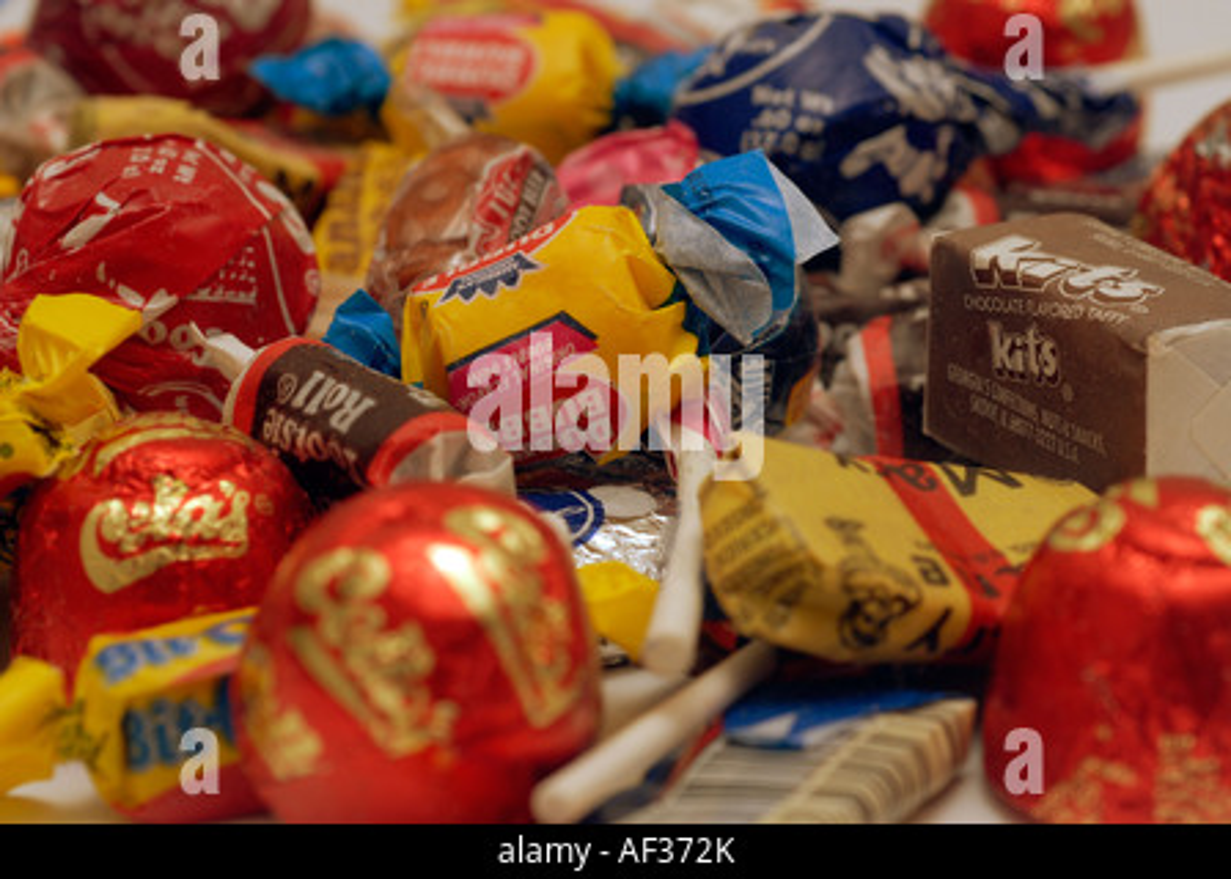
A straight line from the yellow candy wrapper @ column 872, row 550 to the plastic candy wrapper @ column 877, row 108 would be 10 cm long.
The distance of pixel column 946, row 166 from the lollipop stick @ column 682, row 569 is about 11 cm.
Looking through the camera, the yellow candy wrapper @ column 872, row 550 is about 19 cm away.
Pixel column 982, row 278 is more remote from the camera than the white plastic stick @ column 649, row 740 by 5 cm.
